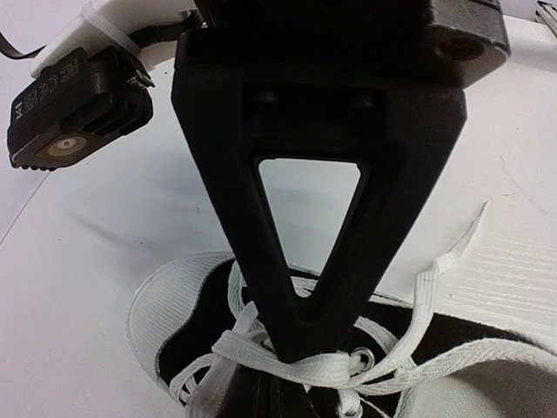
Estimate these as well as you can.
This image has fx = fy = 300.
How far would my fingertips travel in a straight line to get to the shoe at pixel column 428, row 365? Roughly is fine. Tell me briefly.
The distance separating the shoe at pixel column 428, row 365 from the fingertips is 5 centimeters.
